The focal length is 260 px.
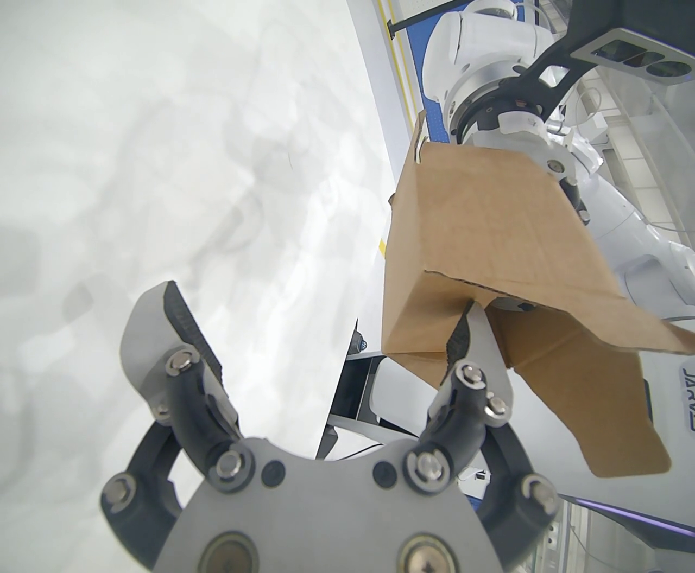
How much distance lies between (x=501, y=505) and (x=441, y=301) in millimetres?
70

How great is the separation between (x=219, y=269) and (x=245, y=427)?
0.542 ft

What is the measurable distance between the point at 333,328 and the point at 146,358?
0.358 m

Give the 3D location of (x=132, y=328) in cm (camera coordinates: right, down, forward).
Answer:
(-6.9, 1.3, 8.7)

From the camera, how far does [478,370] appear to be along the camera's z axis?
3.31 inches

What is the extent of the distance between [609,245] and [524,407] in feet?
0.997

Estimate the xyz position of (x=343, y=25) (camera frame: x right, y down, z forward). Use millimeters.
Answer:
(18, -442, 407)

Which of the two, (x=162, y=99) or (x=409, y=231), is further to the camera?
(x=162, y=99)

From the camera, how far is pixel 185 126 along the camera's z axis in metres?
0.201

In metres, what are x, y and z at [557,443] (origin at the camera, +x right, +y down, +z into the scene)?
(0.317, 0.215, 0.342)

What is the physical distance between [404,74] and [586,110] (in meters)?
3.833

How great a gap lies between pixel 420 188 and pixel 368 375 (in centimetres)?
70.7

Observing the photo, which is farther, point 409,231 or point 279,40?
point 279,40

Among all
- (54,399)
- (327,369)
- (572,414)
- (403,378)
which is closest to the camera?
(572,414)

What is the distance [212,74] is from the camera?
217 millimetres

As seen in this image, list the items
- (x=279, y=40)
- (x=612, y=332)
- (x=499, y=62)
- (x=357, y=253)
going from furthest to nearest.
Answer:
(x=357, y=253) > (x=279, y=40) > (x=499, y=62) > (x=612, y=332)

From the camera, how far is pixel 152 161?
0.181 metres

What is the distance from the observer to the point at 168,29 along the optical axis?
7.09 inches

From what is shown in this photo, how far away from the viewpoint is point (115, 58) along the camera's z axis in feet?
0.504

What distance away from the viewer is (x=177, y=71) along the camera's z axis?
0.626 ft

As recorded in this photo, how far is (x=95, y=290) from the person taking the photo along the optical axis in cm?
15.5

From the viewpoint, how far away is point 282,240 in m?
0.310

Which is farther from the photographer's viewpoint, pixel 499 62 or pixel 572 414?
pixel 499 62
